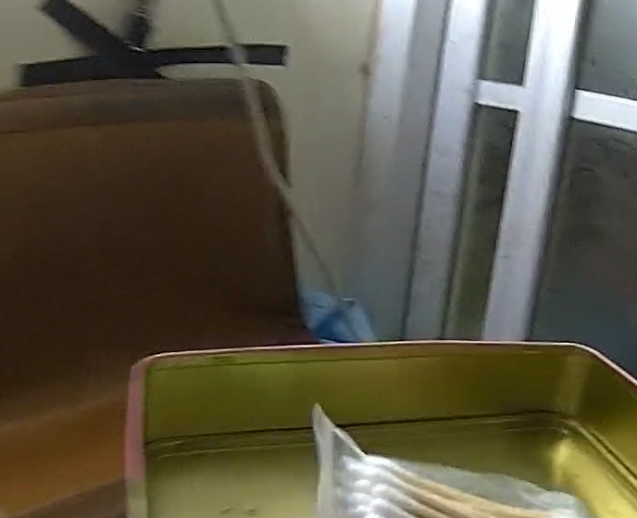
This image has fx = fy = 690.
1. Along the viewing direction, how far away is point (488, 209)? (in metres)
Close to 0.632 metres.
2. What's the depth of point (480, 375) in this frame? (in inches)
About 17.5 inches from the camera.
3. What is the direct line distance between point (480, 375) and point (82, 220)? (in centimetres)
Straight line: 29.5 centimetres.
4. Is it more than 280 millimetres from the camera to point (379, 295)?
Yes.
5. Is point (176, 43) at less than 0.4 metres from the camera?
No.
